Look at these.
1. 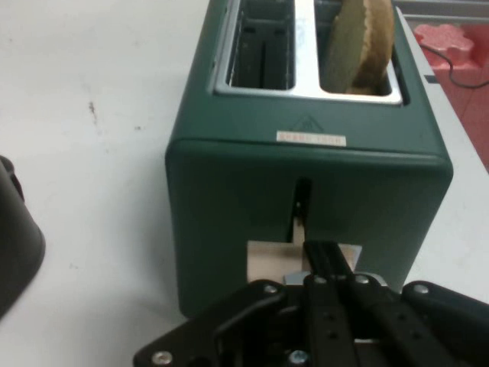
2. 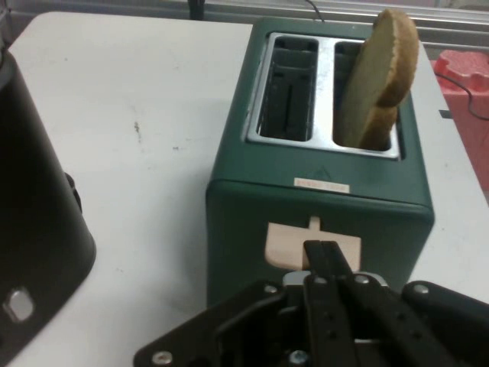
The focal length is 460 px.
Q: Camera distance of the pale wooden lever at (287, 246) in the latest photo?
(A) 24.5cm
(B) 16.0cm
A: A
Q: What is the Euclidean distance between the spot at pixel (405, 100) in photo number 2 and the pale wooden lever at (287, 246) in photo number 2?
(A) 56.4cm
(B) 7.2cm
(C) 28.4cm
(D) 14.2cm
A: D
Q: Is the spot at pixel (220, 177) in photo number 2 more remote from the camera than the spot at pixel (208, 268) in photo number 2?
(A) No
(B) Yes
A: A
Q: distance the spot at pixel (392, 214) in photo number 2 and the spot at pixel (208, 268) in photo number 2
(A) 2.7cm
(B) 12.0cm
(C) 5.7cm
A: B
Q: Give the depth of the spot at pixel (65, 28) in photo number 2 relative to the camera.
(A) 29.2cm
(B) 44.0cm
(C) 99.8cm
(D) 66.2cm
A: D
